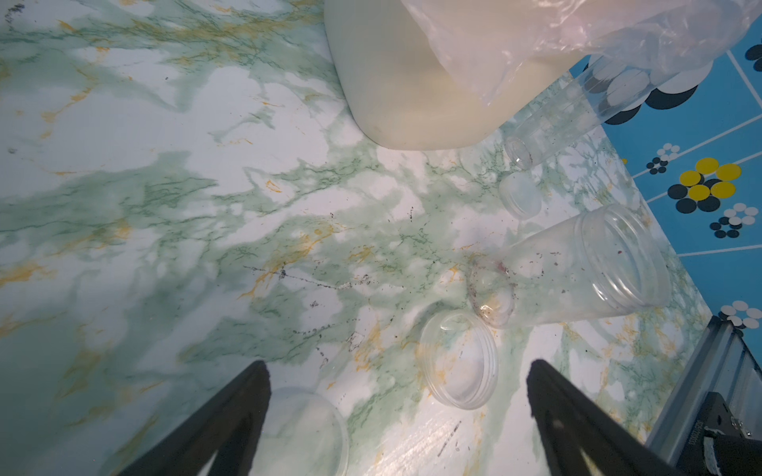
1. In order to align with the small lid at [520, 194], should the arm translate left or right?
My answer: right.
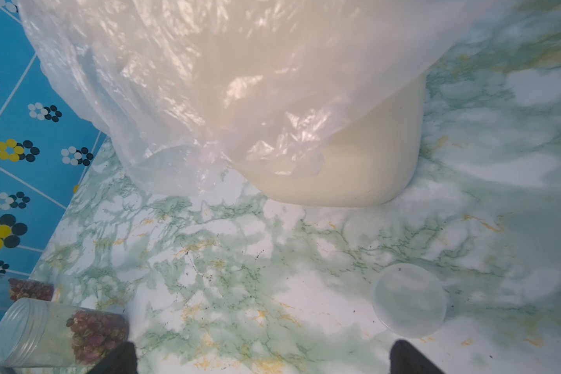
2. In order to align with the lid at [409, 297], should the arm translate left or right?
My answer: right.
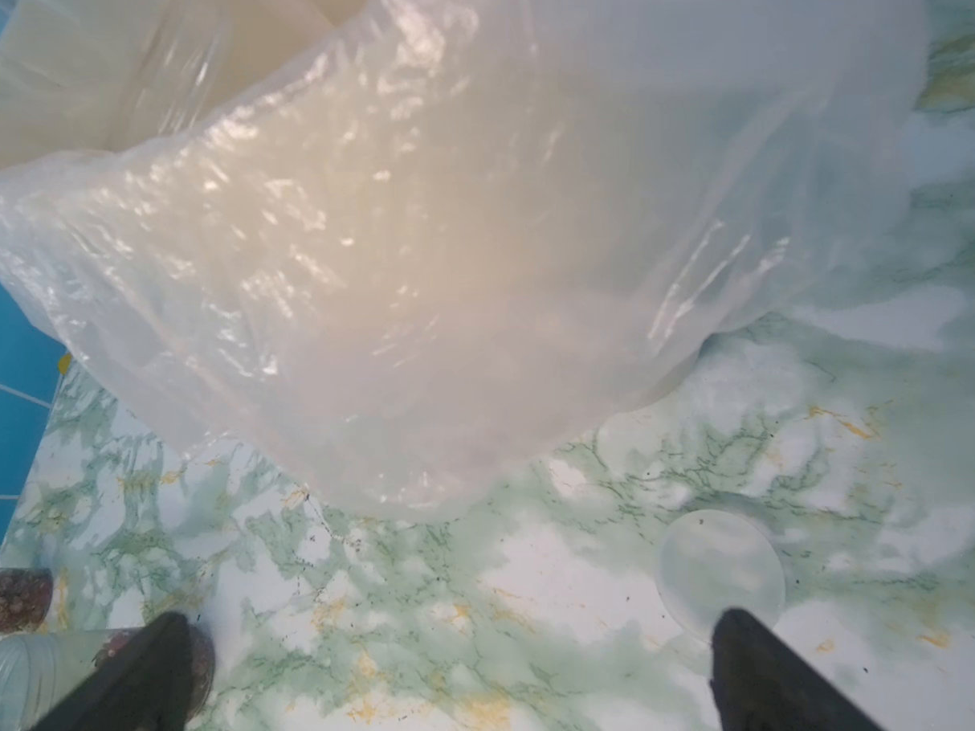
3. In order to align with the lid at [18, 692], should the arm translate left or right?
My answer: left.
